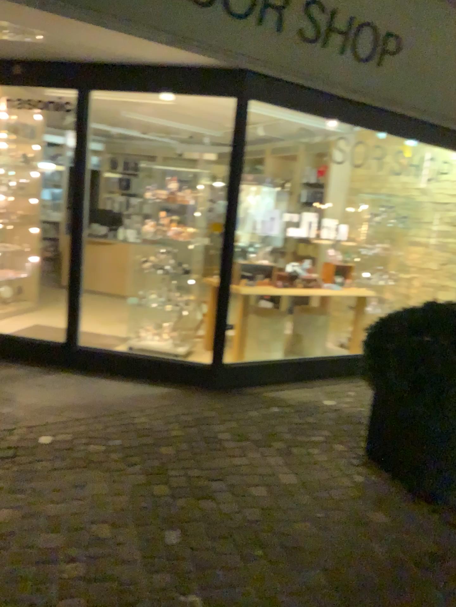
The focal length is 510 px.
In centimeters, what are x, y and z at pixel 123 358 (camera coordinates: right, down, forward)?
(-86, 51, 422)

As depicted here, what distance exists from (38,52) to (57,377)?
2.38 meters

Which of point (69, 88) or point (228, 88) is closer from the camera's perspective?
point (228, 88)

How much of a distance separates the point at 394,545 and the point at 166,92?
127 inches

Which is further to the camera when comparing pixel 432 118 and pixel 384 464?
pixel 432 118

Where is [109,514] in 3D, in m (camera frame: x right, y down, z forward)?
(-0.53, 0.97, 2.28)

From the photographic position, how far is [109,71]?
377 cm

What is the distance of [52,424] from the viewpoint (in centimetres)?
307

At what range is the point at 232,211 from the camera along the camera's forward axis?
12.5 ft

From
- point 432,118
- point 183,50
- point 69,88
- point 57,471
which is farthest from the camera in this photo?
point 432,118

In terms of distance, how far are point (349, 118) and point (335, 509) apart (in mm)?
2998

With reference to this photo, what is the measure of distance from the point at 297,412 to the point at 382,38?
3010 millimetres

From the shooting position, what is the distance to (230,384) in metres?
4.03

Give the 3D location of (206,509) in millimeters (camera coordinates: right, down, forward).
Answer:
(-96, 998, 2383)

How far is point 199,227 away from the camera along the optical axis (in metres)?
4.91

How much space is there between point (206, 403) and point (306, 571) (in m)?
1.69

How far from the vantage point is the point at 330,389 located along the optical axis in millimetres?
4203

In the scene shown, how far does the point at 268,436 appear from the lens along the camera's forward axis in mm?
3207

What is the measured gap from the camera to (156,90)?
3.75m

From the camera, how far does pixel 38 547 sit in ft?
6.63

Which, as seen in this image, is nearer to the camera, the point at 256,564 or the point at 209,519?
the point at 256,564

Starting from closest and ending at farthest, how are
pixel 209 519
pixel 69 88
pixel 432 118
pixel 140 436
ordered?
pixel 209 519 < pixel 140 436 < pixel 69 88 < pixel 432 118

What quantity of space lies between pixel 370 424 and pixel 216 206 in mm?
2675
